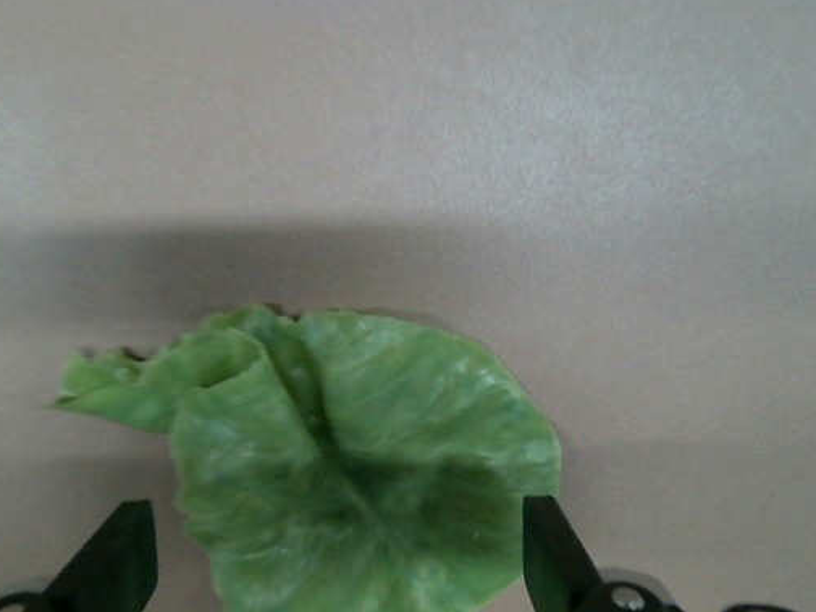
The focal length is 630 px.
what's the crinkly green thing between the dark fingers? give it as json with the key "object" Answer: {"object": "lettuce leaf"}
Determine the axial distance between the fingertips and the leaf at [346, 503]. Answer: 2.6 cm.
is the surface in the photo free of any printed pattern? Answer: yes, it's plain
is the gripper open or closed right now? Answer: the gripper is open, with its two fingers spread apart.
